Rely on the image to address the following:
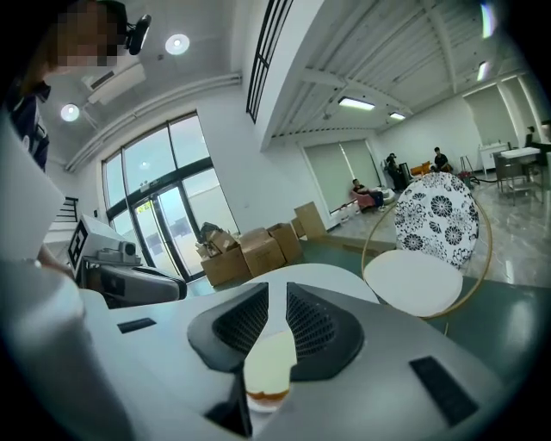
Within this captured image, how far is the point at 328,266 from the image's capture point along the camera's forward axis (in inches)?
15.54

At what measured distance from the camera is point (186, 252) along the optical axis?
2.698 meters

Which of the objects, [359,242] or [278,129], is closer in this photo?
[359,242]

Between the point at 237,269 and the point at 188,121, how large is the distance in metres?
4.063

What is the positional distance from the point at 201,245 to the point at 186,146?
2.550 metres

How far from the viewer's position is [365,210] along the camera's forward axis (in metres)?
3.620

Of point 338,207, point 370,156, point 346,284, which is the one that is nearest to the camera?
point 346,284

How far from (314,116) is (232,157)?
221.2 centimetres

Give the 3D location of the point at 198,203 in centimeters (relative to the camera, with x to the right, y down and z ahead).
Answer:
(-188.5, -37.9, 282.4)

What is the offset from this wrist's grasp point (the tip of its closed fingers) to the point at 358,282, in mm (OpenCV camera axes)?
(206, 100, 164)

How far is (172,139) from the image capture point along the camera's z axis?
2.568m

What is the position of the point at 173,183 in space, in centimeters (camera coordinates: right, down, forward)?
(-253.0, -86.9, 262.0)

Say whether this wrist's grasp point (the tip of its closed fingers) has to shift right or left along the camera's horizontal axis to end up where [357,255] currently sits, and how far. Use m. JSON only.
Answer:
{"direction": "right", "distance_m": 1.122}

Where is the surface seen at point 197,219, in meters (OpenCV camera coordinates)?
(-1.890, -0.007, 2.805)

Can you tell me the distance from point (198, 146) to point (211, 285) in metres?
3.246

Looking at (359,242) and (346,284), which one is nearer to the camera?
(346,284)

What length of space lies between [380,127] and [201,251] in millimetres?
7180

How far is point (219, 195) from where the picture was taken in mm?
2958

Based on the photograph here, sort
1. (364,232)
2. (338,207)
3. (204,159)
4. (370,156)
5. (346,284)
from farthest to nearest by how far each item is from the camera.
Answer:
(370,156) > (338,207) > (204,159) > (364,232) > (346,284)

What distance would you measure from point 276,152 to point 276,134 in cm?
44.6

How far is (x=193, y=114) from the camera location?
2671mm

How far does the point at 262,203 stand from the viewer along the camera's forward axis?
2.986m

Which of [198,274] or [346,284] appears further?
[198,274]

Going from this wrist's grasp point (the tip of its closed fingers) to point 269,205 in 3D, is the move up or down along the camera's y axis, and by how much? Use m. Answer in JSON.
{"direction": "up", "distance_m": 0.383}

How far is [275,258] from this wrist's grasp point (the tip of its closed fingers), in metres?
2.042

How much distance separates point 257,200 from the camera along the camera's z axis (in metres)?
2.965

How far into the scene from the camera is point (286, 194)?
10.255 ft
